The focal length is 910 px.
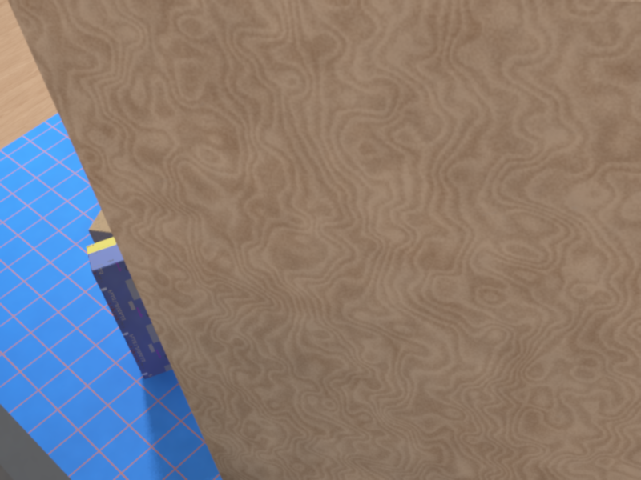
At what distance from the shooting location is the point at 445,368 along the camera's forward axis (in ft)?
1.284

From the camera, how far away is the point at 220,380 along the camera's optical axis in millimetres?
455

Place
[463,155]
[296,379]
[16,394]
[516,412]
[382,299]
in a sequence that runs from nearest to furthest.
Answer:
[463,155] → [382,299] → [516,412] → [296,379] → [16,394]

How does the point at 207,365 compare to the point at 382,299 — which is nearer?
the point at 382,299

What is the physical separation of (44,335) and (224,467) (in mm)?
612

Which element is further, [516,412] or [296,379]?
[296,379]

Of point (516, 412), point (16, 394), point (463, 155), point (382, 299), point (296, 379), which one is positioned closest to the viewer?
point (463, 155)

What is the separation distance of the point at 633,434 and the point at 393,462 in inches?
4.99

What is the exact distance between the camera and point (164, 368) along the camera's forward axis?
1.007m

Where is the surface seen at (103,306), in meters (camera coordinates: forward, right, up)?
(1.094, -0.260, -0.080)

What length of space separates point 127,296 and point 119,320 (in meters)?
0.034

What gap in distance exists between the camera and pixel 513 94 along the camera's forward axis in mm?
277

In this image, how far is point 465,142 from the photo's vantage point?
0.296 metres

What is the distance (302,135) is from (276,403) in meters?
0.184

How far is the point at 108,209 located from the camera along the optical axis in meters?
0.378

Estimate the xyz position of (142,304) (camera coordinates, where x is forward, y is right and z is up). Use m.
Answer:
(0.931, -0.182, -0.066)

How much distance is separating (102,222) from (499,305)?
0.873 metres

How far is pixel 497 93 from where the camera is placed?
278mm

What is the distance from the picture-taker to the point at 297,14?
278 mm

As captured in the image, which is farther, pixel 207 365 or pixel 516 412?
pixel 207 365

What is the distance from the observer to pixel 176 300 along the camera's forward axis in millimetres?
413

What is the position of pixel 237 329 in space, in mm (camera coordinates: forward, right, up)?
(416, -38, -41)

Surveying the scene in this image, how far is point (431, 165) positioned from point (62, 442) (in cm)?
76.7
